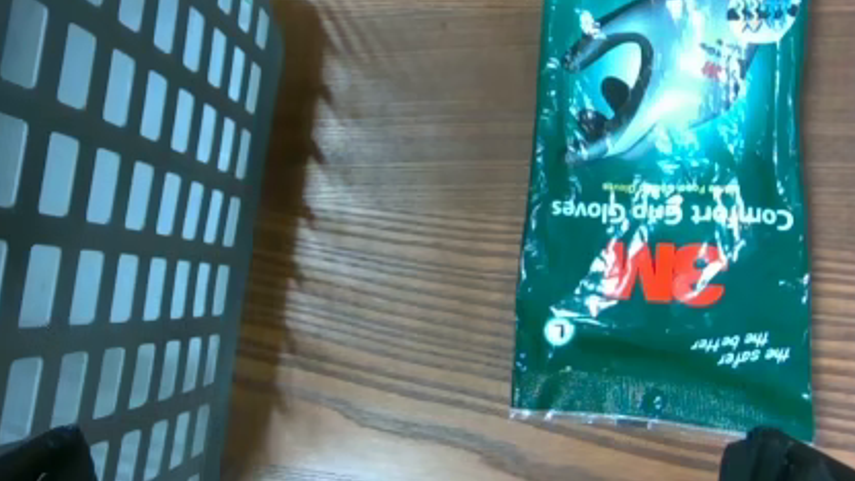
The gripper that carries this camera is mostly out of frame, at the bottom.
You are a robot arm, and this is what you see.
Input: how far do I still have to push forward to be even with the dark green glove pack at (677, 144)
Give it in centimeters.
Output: 25.1 centimeters
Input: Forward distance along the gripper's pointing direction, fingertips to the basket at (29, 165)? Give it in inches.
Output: 4.7 inches
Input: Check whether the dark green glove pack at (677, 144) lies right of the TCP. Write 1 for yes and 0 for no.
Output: 1
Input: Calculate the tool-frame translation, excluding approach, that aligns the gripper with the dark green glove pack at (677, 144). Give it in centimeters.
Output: right: 13.1 centimeters; down: 3.8 centimeters
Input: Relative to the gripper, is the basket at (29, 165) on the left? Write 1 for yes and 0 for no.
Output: 1
